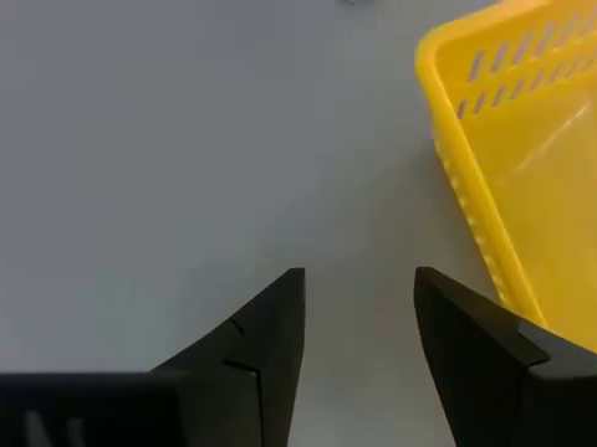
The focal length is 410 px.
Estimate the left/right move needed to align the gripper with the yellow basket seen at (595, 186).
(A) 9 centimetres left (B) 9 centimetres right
(B) 9 centimetres right

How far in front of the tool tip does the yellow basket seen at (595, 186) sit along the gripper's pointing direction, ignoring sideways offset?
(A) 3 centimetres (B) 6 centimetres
(B) 6 centimetres

